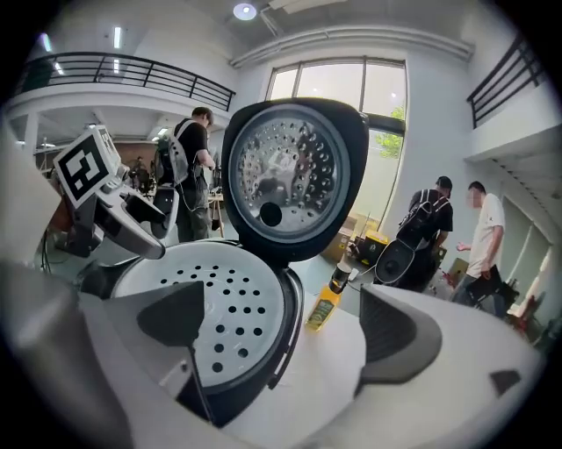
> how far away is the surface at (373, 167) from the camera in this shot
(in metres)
2.166 m.
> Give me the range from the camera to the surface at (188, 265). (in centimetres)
21.7 cm.
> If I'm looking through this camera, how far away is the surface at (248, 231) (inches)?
10.5 in.
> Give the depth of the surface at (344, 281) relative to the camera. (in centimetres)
24.5 cm.
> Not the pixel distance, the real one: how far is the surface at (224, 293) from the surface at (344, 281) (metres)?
0.232 m.
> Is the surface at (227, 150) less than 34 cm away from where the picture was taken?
Yes.
